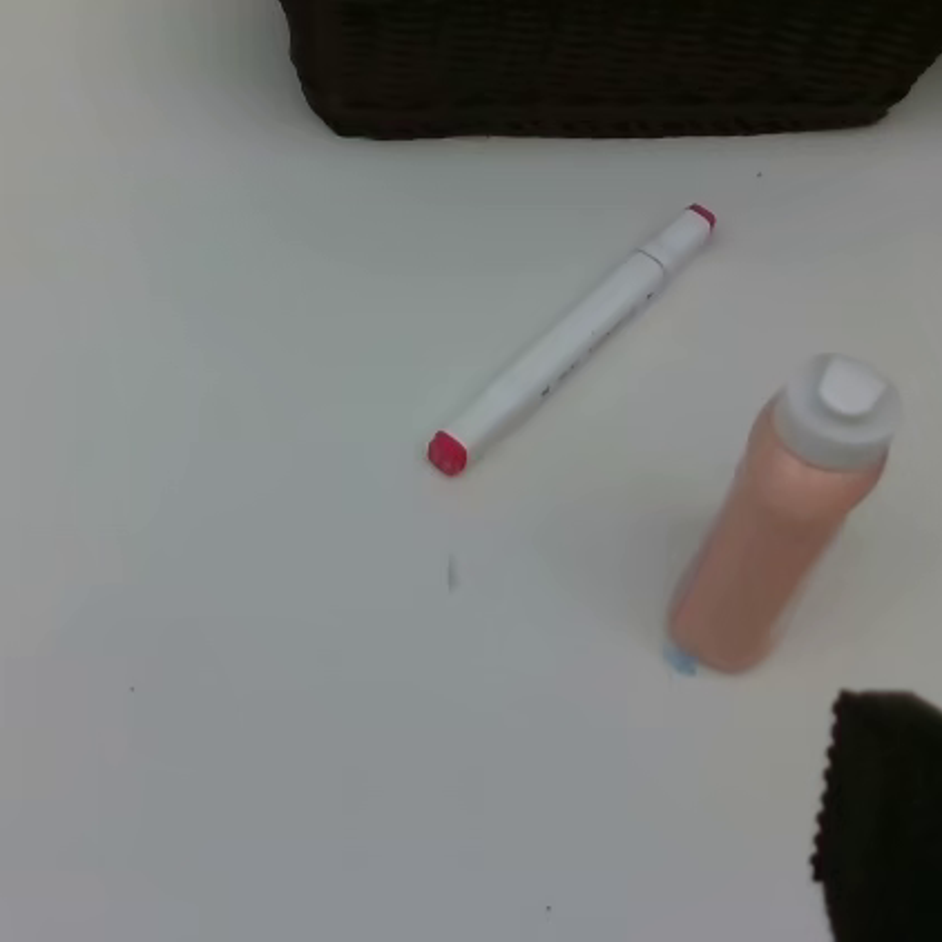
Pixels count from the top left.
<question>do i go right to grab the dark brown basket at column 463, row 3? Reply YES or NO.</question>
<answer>YES</answer>
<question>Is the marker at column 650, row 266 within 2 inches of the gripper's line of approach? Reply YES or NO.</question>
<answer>NO</answer>
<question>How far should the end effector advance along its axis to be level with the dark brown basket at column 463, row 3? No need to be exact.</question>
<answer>14 inches</answer>
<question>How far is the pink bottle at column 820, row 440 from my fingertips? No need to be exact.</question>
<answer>9 inches</answer>
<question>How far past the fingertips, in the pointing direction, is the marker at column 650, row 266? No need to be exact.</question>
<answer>14 inches</answer>
